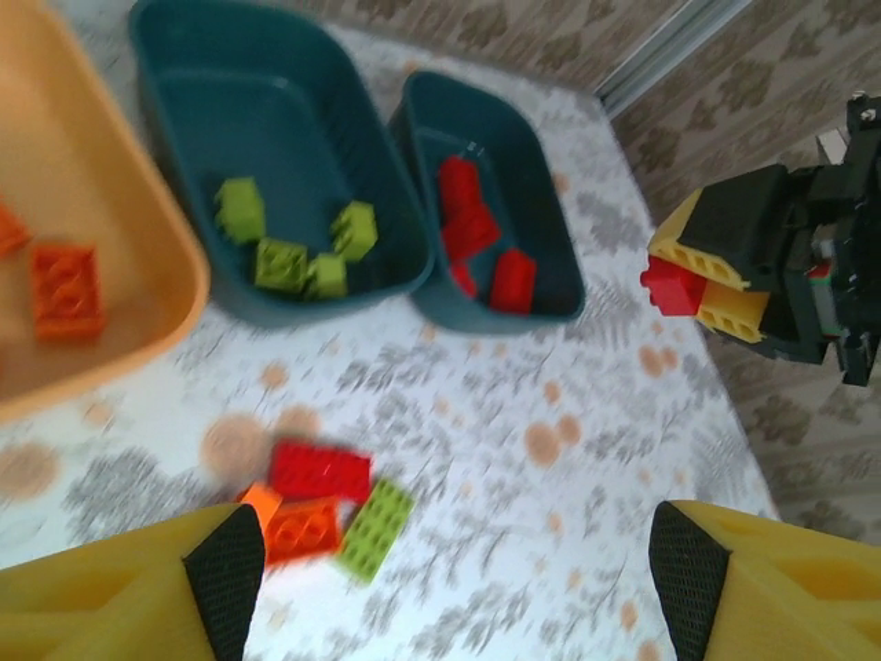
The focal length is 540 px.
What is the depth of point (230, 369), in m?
0.35
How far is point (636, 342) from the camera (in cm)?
61.7
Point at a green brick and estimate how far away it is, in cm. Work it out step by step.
Location: (368, 540)
Edge pixels: (350, 572), (398, 489)
Span in the image = √((398 - 350)² + (572 - 489)²) = 96 px
True span ≈ 6.1 cm
Distance = focal length · true span / span in the image = 540 · 6.1 / 96 = 34.3 cm
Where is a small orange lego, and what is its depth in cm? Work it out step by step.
Location: (69, 313)
Edge pixels: (64, 244), (70, 338)
Span in the image = √((70 - 64)² + (338 - 244)²) = 94 px
True span ≈ 5.4 cm
Distance = focal length · true span / span in the image = 540 · 5.4 / 94 = 31.0 cm
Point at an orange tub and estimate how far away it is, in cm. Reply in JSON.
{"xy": [80, 185], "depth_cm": 33.5}
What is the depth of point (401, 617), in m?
0.35
